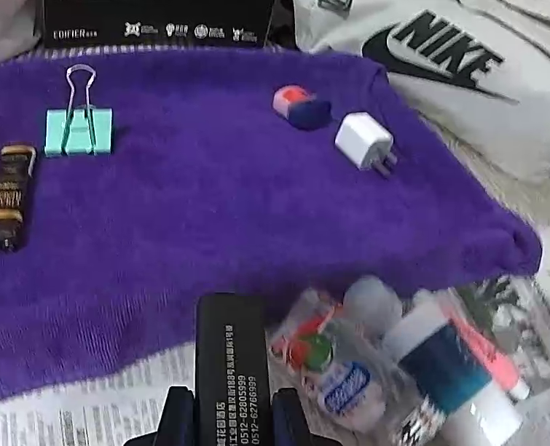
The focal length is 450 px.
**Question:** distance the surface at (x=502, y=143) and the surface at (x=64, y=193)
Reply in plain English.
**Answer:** The surface at (x=502, y=143) and the surface at (x=64, y=193) sit about 36.2 cm from each other.

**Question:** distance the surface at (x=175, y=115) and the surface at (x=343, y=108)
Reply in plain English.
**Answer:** The surface at (x=175, y=115) and the surface at (x=343, y=108) sit about 13.9 cm from each other.

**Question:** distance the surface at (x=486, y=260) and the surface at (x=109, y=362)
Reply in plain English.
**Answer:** The surface at (x=486, y=260) and the surface at (x=109, y=362) sit about 21.8 cm from each other.

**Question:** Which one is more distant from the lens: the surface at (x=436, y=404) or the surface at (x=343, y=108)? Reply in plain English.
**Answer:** Comparing how far the surface at (x=436, y=404) and the surface at (x=343, y=108) are from the camera, the farther is the surface at (x=343, y=108).

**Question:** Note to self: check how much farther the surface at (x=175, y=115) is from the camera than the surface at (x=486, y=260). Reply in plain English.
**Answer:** The range offset of the surface at (x=175, y=115) beyond the surface at (x=486, y=260) is 5.1 cm.

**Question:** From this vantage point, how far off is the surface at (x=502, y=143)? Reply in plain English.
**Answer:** The z-distance from the camera to the surface at (x=502, y=143) is 37.4 cm.

